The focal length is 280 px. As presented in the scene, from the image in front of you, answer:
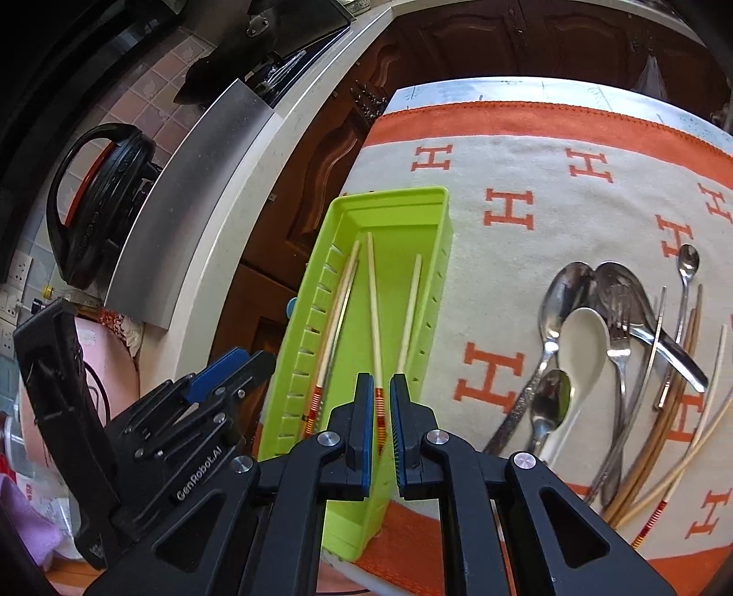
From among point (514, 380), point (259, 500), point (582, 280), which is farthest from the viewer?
point (514, 380)

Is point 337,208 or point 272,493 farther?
point 337,208

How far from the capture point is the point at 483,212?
0.761 ft

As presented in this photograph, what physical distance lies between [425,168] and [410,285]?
5.67 inches

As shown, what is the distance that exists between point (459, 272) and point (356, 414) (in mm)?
170

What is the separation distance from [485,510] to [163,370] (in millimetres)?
334

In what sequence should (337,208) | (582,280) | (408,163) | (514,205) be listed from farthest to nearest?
(408,163) > (337,208) > (514,205) > (582,280)

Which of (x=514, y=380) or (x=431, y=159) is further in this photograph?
(x=431, y=159)

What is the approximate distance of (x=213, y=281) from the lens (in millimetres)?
258

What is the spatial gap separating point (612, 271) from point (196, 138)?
446 mm

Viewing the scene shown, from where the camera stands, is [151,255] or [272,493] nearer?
[272,493]

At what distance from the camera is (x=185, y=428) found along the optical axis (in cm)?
10.5

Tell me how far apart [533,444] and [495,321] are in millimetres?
98

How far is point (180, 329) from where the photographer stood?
24.3 centimetres

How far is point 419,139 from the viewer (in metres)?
0.30

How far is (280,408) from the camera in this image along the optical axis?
22.6 centimetres

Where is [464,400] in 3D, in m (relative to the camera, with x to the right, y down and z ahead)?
(0.063, 0.063, 0.196)

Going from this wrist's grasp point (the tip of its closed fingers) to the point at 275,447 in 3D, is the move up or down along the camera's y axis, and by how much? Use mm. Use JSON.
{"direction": "down", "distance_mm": 83}

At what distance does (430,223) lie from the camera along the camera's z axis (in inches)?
9.80

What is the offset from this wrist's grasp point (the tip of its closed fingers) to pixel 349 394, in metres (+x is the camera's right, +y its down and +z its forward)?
(-0.027, 0.033, 0.111)

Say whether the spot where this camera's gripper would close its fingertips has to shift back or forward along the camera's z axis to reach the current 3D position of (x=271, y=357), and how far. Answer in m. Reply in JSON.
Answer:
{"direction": "forward", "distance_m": 0.048}

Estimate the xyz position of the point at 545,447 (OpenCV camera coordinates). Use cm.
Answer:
(11.7, 9.3, 15.7)

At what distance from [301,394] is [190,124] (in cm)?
89.6

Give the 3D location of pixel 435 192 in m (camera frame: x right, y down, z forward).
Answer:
(0.045, -0.099, 0.210)

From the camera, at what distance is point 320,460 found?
0.07 meters

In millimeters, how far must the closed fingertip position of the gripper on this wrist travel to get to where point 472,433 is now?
100

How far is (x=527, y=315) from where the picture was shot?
19.1 cm
